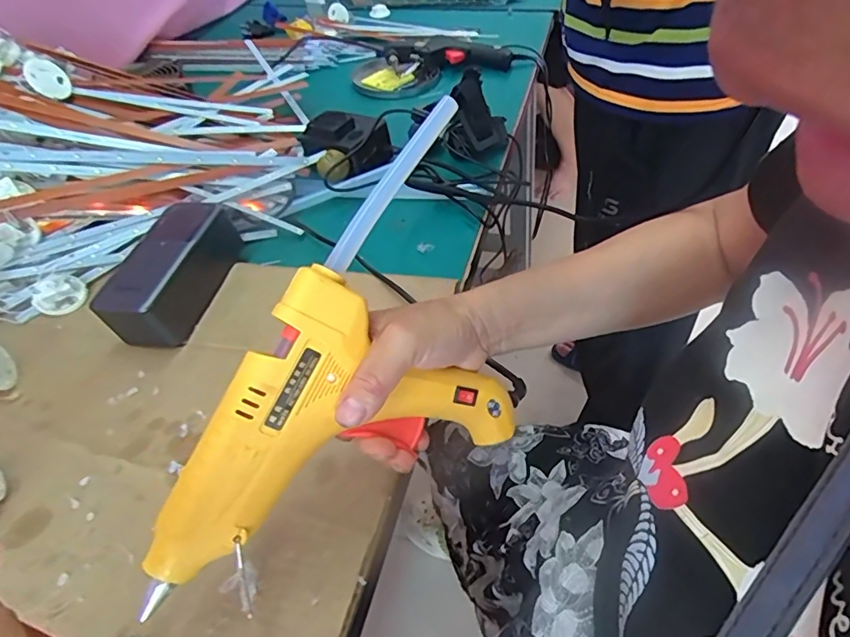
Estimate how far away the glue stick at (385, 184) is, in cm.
30.3
